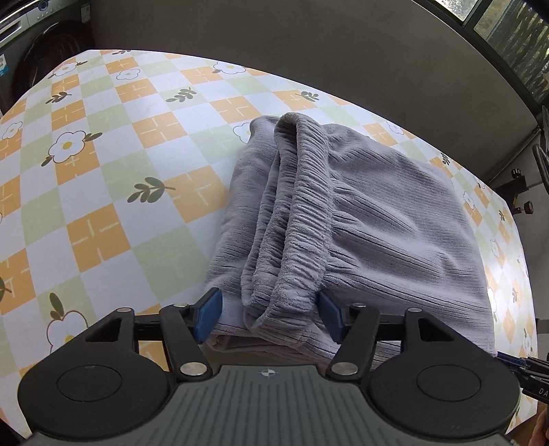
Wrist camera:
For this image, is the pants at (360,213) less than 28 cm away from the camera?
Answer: yes
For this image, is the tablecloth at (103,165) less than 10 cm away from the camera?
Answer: no
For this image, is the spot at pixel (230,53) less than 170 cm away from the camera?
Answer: yes
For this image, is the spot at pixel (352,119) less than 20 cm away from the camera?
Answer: no
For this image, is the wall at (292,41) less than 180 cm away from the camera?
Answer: yes
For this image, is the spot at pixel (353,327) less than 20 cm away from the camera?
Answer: yes
